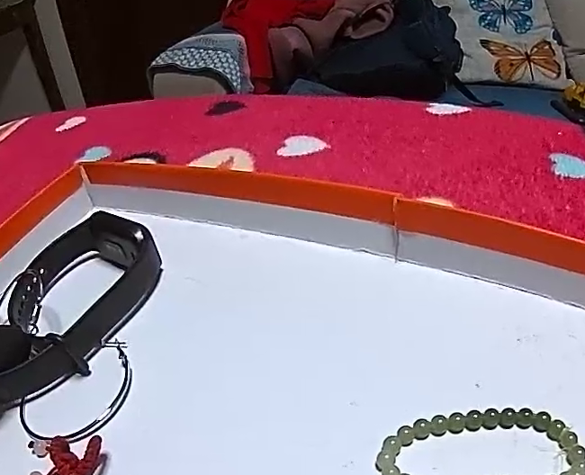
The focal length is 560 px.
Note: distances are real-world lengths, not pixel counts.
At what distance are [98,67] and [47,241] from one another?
77.47 inches

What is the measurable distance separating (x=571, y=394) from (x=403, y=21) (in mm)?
1173

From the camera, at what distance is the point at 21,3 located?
5.932 feet

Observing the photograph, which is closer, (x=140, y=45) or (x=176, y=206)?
(x=176, y=206)

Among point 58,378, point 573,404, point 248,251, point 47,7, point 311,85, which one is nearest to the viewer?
point 573,404

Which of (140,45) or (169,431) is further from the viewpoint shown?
(140,45)

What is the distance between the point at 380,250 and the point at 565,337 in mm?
73

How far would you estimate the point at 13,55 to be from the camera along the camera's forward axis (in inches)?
79.80

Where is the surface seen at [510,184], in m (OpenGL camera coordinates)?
(0.097, 0.028, -0.240)

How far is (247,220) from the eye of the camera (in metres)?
0.22

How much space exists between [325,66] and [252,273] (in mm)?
1046

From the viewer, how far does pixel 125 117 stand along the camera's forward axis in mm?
398

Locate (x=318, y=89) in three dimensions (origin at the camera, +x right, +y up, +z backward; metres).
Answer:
(0.049, 0.320, -1.159)

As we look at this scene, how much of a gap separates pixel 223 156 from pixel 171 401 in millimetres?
168

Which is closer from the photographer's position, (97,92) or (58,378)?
(58,378)

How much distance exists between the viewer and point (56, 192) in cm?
24.5

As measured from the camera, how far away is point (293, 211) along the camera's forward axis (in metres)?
0.21

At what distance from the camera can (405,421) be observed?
0.464 feet

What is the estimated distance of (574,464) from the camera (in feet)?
0.40

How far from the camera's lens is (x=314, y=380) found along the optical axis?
0.516 ft

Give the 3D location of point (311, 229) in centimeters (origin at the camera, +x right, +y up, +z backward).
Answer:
(0.7, 0.3, -21.2)

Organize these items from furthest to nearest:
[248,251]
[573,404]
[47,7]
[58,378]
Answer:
[47,7], [248,251], [58,378], [573,404]

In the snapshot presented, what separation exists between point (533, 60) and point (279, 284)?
120.2 cm
